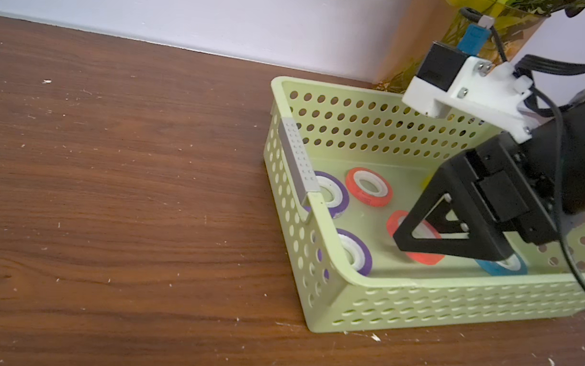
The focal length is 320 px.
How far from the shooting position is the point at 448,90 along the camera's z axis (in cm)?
26.2

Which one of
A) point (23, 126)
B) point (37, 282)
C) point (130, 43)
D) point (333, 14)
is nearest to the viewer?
point (37, 282)

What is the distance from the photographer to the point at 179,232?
26.0cm

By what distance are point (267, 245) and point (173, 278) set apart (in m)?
0.086

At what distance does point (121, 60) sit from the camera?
0.415 meters

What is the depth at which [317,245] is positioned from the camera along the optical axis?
216 millimetres

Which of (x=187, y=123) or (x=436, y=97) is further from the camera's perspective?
(x=187, y=123)

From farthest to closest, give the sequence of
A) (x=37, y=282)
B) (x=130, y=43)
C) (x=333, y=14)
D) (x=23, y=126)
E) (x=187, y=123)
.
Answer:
(x=333, y=14)
(x=130, y=43)
(x=187, y=123)
(x=23, y=126)
(x=37, y=282)

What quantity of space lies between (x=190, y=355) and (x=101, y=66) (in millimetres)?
362

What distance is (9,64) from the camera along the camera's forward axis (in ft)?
1.110

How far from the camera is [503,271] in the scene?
1.159ft

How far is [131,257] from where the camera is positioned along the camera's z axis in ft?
0.755

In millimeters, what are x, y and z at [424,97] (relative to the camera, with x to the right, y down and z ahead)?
(101, -62, 274)

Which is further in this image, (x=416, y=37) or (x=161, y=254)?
(x=416, y=37)

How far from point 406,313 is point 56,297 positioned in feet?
0.790

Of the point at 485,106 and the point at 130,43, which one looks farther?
the point at 130,43

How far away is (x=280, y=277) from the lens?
0.263 m

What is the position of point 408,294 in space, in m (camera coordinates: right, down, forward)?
(0.069, 0.065, 0.209)

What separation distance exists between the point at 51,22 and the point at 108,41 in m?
0.092

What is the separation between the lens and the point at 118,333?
192 millimetres

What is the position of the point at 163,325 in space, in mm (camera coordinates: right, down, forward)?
(-88, 90, 205)

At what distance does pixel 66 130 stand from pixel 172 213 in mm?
145

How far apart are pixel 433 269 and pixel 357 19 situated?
0.410 metres
